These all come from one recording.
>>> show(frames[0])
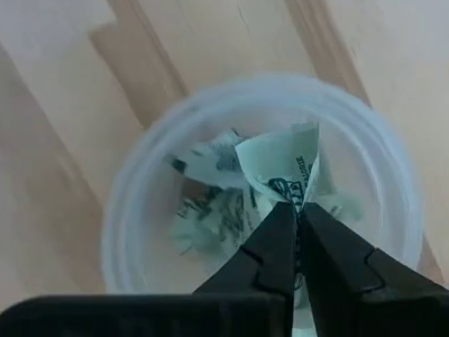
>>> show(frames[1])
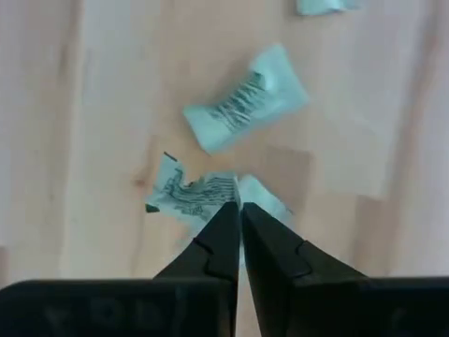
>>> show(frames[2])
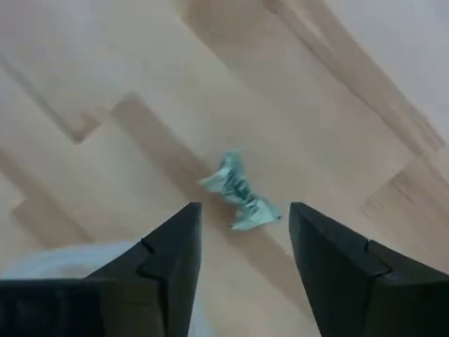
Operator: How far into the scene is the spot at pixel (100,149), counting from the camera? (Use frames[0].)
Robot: 16.0 centimeters
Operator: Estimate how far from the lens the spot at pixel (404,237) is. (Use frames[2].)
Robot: 15.9 centimeters
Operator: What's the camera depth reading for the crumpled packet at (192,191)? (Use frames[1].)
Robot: 16.7 centimeters
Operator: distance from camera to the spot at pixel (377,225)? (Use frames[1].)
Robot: 17.3 centimeters
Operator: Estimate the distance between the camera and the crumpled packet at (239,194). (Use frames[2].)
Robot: 15.3 centimeters
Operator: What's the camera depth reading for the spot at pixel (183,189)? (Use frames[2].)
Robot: 16.4 centimeters
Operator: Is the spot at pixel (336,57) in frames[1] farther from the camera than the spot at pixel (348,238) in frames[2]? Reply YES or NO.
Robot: YES
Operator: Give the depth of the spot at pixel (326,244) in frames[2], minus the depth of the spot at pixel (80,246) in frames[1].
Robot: -9.4 centimeters
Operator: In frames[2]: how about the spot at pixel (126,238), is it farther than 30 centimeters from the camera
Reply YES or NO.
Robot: NO
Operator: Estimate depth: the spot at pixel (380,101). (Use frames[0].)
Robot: 16.8 centimeters
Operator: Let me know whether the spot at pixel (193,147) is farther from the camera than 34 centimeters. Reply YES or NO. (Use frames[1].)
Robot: NO
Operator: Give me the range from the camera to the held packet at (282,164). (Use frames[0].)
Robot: 11.3 centimeters
